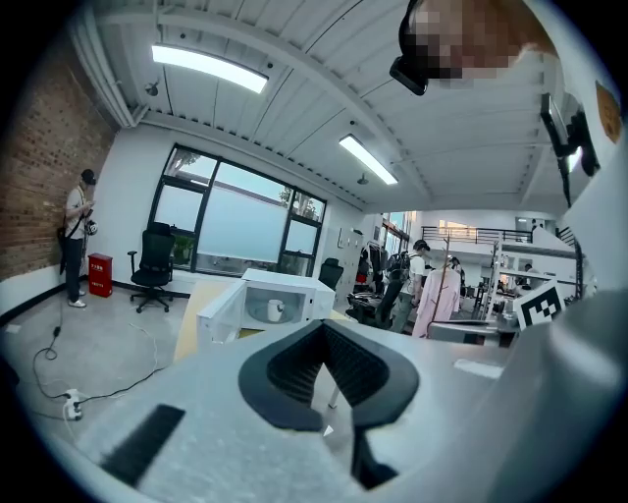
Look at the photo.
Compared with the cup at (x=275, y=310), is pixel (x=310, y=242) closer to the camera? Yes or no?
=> no
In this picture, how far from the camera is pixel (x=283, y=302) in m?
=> 0.75
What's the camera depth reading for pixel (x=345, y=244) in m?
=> 3.31
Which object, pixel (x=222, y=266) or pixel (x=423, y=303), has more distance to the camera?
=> pixel (x=222, y=266)
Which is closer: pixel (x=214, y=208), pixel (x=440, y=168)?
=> pixel (x=440, y=168)
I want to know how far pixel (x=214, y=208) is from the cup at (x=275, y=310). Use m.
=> 2.64
